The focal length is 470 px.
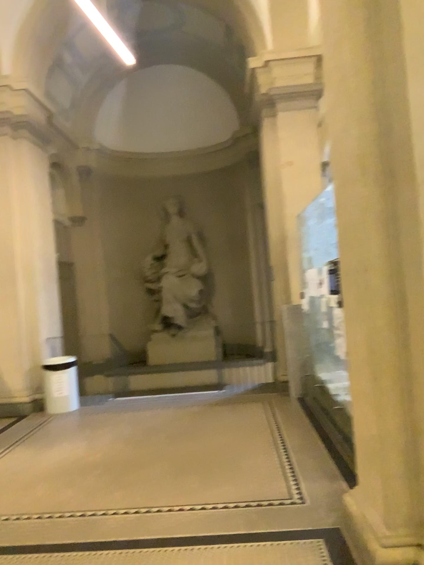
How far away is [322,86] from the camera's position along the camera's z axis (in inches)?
105

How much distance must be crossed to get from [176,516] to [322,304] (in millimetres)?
2044

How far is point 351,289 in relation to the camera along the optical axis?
2432mm

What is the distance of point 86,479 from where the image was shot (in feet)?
13.2

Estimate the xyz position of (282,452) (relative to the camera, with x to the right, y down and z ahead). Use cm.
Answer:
(65, 160, 428)

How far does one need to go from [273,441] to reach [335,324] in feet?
4.79

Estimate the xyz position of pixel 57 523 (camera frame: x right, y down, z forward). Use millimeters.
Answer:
(-1072, 1724, 3293)

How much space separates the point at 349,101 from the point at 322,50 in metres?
0.37

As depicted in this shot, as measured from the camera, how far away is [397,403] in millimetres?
2365

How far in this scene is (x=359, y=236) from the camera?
240 cm

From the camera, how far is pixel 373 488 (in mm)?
2436

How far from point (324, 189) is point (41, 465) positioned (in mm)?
3579

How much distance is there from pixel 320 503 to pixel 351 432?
3.35ft

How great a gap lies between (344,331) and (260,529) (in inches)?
58.0

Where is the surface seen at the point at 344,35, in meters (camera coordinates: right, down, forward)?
(0.69, -1.25, 2.44)

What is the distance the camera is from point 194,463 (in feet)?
13.7

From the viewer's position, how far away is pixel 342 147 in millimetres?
2482

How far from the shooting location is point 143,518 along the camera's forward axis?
328 cm
